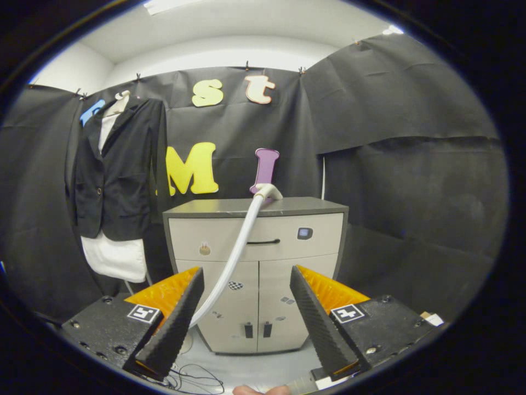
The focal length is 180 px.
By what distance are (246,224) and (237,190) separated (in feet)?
1.898

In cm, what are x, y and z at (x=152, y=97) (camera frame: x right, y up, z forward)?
(-72.9, 78.9, 82.4)

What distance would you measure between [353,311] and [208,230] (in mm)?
419

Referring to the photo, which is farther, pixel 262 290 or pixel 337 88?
pixel 337 88

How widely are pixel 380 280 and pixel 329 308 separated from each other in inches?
31.49

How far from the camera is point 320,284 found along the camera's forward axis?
0.367ft

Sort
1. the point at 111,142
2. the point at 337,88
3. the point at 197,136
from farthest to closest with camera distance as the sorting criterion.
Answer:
1. the point at 197,136
2. the point at 337,88
3. the point at 111,142

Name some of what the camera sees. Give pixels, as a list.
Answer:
- white shirt (109,127)

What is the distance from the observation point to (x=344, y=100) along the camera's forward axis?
0.682m

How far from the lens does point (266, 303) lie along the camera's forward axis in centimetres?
47.1

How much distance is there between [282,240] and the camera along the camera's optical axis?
18.33 inches

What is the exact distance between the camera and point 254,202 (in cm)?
45.0

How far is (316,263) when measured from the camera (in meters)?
0.483

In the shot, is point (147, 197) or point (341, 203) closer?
point (147, 197)

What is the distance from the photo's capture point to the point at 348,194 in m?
0.824

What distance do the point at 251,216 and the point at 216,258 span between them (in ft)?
0.569

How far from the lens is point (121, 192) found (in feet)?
1.441

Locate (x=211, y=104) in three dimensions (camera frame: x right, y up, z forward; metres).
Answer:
(-0.296, 0.645, 0.891)
